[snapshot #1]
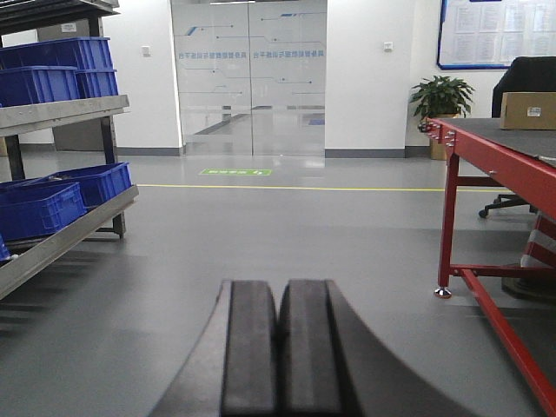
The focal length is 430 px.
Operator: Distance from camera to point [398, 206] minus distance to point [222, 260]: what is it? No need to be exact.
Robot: Roughly 0.9 m.
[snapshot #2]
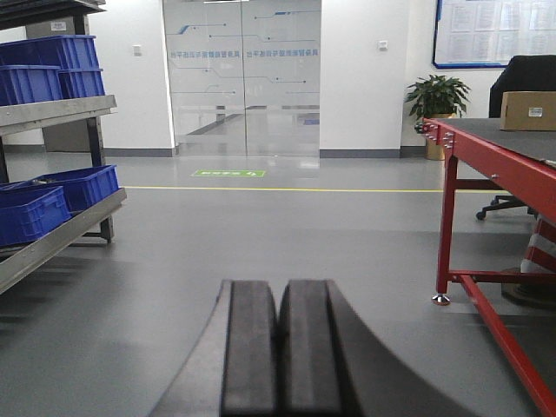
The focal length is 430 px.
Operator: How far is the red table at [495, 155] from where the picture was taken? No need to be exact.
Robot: Depth: 1.4 m.
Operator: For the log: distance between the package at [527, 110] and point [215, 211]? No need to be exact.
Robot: It comes to 2.2 m.
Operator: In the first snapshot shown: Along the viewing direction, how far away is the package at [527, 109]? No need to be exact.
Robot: About 1.8 m.
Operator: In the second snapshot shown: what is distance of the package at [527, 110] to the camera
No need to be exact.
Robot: Its depth is about 1.8 m.
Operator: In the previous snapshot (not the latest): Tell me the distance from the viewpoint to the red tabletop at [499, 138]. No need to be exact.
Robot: I'd say 1.6 m.
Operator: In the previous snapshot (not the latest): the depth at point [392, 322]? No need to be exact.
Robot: 1.8 m.
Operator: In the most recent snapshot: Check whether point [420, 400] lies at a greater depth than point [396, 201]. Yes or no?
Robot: no
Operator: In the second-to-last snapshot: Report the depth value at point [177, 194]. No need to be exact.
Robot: I'd say 3.7 m.
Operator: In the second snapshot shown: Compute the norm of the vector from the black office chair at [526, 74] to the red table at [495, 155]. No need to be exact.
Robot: Roughly 2.0 m in a straight line.
